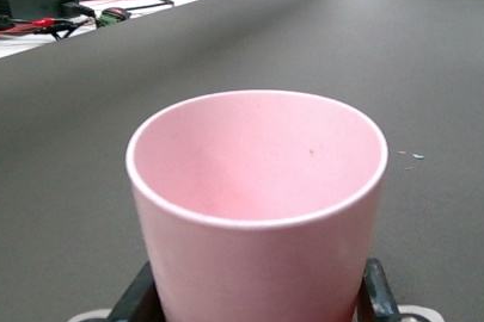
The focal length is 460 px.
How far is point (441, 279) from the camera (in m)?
0.196
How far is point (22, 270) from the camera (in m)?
0.193
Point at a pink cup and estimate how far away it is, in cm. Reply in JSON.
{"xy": [257, 183], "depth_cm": 15.3}
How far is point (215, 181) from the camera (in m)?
0.147
